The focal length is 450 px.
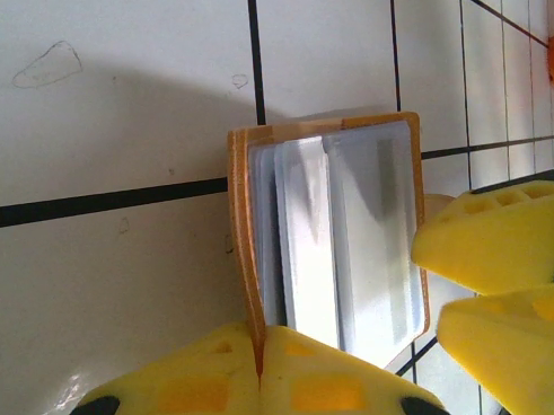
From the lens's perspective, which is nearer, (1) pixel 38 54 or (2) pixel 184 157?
(1) pixel 38 54

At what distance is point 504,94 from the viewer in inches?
14.27

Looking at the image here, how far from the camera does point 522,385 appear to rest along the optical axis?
0.411 feet

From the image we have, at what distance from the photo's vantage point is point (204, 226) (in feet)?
0.398

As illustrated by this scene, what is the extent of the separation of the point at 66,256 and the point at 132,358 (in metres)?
0.030

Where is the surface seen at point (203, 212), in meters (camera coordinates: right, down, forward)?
(-0.020, 0.001, 0.121)

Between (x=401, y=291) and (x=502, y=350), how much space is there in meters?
0.063

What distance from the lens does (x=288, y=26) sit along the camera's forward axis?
0.486 feet

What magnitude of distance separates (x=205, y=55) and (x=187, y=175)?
0.111ft

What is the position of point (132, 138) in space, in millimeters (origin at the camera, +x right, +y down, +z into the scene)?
(-34, -16, 103)

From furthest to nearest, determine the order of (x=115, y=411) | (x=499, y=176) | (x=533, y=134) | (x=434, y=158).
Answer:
(x=533, y=134) → (x=499, y=176) → (x=434, y=158) → (x=115, y=411)

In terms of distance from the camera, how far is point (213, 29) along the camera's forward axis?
0.401ft

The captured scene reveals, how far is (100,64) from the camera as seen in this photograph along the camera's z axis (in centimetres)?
9.6

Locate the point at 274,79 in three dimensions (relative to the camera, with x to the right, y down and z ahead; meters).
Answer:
(-0.001, -0.041, 0.143)

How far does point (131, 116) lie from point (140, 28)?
0.071 feet

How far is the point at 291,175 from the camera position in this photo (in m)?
0.131

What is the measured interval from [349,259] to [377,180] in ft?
0.113

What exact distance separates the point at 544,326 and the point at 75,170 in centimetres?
12.1

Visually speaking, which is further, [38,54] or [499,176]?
[499,176]

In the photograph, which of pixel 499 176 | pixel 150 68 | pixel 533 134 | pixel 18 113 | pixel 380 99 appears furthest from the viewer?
pixel 533 134

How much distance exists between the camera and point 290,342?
84mm

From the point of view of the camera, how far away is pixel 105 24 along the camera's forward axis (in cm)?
9.7
